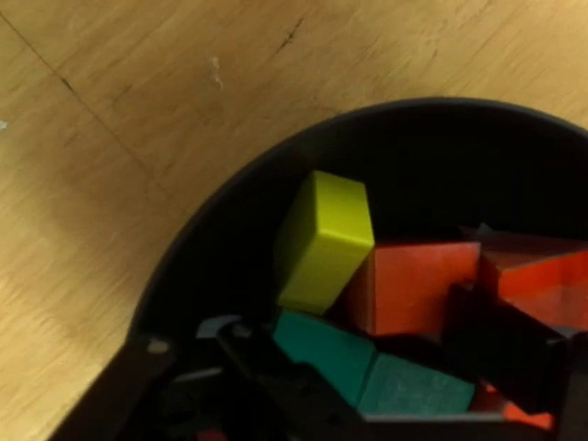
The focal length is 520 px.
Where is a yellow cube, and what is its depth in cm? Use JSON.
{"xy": [326, 237], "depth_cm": 13.8}
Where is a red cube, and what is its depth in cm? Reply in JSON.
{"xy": [422, 287], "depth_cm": 15.5}
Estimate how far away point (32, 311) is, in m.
0.194
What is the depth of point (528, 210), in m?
0.167
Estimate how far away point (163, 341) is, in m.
0.115
